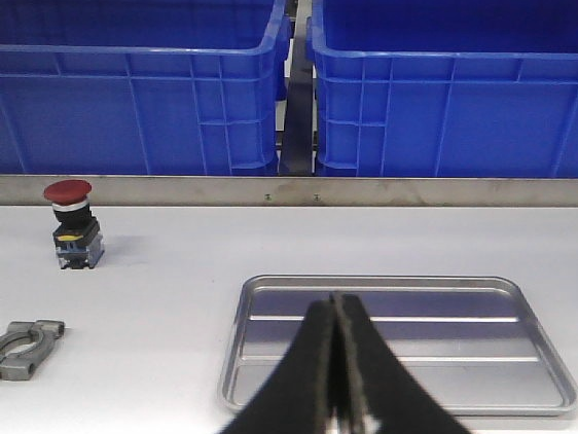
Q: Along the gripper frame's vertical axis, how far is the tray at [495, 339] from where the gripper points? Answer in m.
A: The gripper's vertical error to the tray at [495, 339], expressed in its own frame, is 0.166 m down.
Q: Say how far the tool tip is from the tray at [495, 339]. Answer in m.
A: The distance separating the tray at [495, 339] from the fingertips is 0.308 m.
